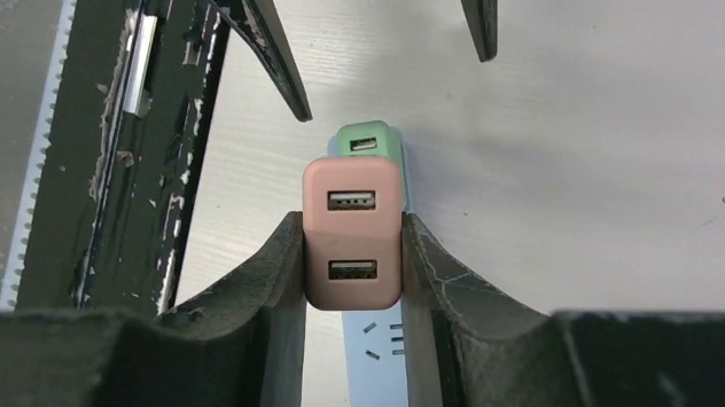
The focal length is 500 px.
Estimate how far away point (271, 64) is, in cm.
18.6
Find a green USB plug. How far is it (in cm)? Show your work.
Position in the image: (367, 138)
Edges: (338, 131), (402, 150)
Size in pixels = sqrt((402 - 338)**2 + (150 - 131)**2) = 67 px
Physical size ~ 3.1 cm
Depth = focal length * physical size / size in pixels = 500 * 3.1 / 67 = 23.1 cm
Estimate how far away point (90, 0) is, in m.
0.35
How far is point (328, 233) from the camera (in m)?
0.13
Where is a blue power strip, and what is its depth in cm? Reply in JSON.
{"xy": [371, 327], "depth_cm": 25.9}
